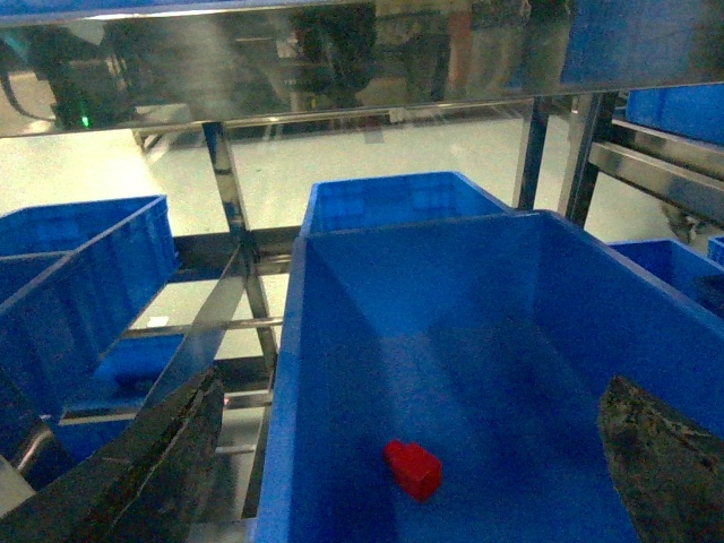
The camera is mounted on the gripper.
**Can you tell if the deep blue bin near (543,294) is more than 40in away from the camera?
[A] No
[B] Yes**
A

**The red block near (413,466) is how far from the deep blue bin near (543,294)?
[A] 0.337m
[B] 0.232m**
A

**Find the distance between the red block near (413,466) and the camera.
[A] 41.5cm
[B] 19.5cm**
A

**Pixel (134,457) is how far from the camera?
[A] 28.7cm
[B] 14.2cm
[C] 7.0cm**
C

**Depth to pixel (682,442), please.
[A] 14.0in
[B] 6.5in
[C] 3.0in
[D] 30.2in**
C

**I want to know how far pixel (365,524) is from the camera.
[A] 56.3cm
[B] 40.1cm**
B

